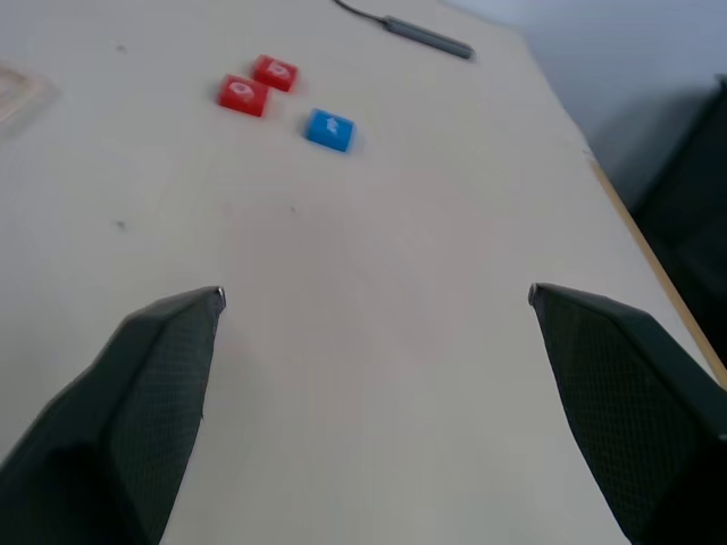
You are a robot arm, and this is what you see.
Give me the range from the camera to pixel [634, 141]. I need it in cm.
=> Depth: 85.6 cm.
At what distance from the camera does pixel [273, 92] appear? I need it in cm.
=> It's 37.3 cm away.
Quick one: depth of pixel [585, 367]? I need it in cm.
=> Maybe 8.1 cm.
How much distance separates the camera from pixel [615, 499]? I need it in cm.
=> 7.1 cm, roughly.
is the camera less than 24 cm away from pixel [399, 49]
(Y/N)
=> N
